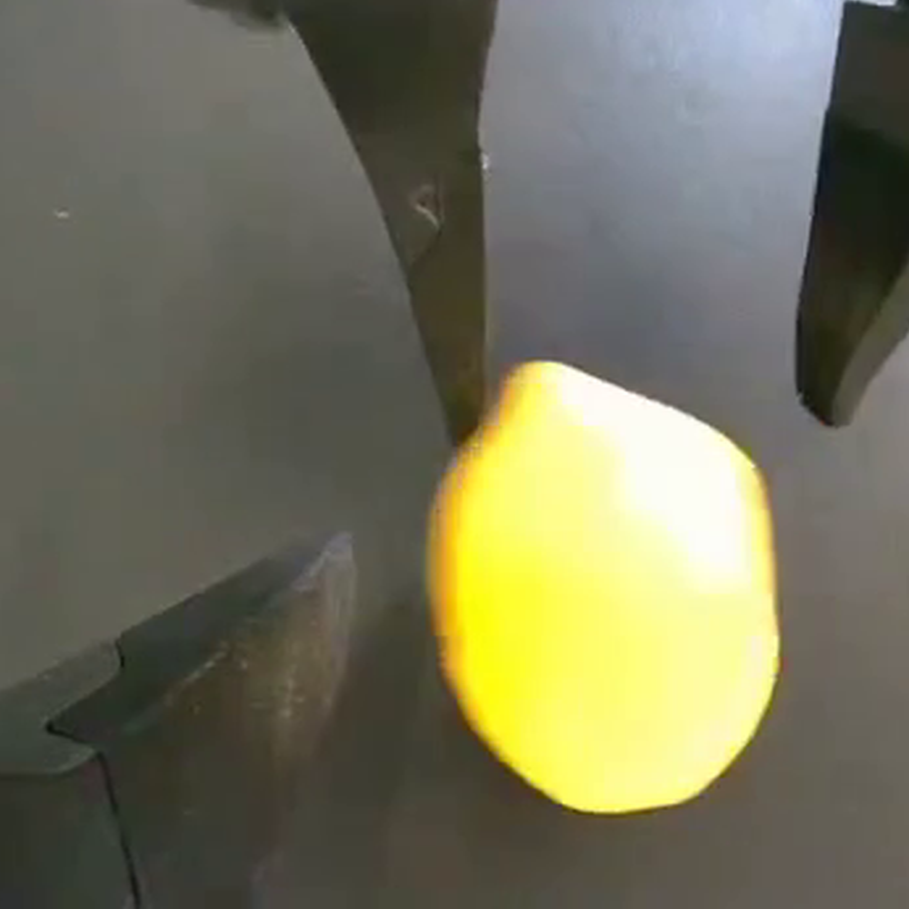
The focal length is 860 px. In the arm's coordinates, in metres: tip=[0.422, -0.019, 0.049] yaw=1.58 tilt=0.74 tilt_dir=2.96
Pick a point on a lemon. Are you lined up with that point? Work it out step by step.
Lemon: pixel (602, 553)
Where the gripper would land if lowered straight down: (665, 584)
Offset right in the picture ≈ -0.008 m
Offset up in the picture ≈ 0.004 m
Picture right, in the arm's axes = (cos(yaw), sin(yaw)) = (cos(1.58), sin(1.58)) = (-0.009, 1.000)
Picture up, in the arm's axes = (-sin(yaw), cos(yaw)) = (-1.000, -0.009)
Move = offset right × picture right + offset up × picture up = -0.008 × (-0.009, 1.000) + 0.004 × (-1.000, -0.009) = (-0.004, -0.008) m
New position = tip + move = (0.422, -0.019) + (-0.004, -0.008) = (0.418, -0.027) m
Length of the move = √((-0.004)² + (-0.008)²) = 0.009 m
Lined up (within 0.02 m)? 0.009 < 0.02, so yes
